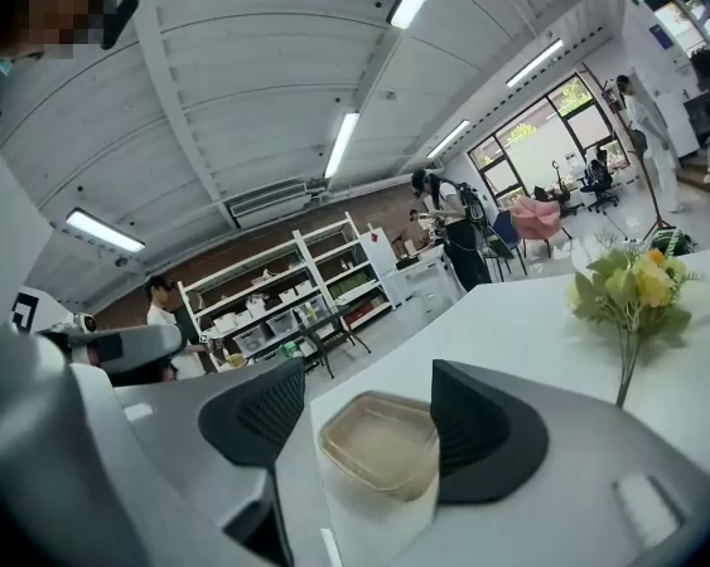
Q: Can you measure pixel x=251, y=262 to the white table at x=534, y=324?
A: 10.7 feet
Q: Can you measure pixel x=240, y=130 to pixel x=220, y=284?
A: 8.1 feet
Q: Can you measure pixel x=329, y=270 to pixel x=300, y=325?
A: 4.1 feet
